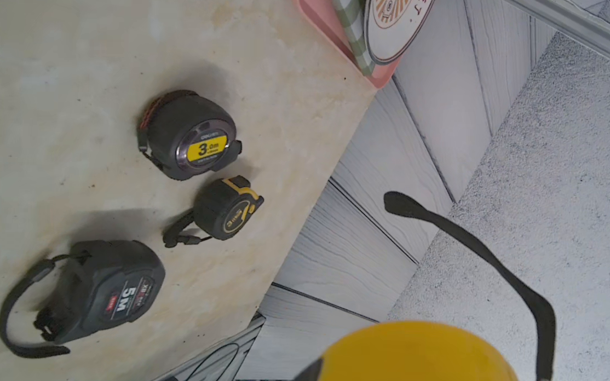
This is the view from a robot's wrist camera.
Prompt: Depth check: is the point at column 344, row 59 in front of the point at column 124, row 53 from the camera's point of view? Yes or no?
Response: no

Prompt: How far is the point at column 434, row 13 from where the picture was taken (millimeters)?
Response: 603 millimeters

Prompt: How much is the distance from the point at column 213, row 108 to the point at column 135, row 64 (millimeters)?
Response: 56 millimeters

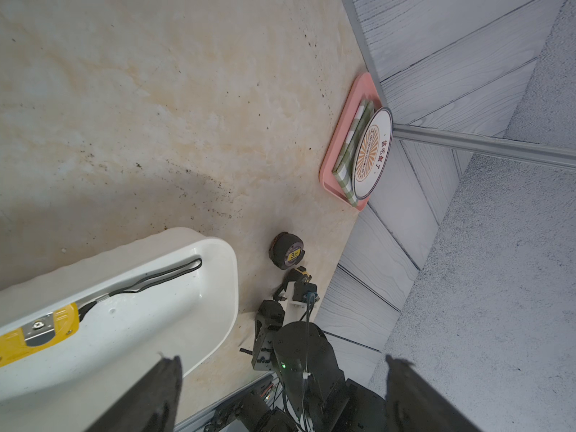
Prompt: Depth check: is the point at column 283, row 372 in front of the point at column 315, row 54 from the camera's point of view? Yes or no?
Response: yes

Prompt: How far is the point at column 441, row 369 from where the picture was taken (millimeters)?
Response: 637 millimeters

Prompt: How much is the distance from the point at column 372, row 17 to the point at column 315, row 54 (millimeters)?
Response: 145 millimeters

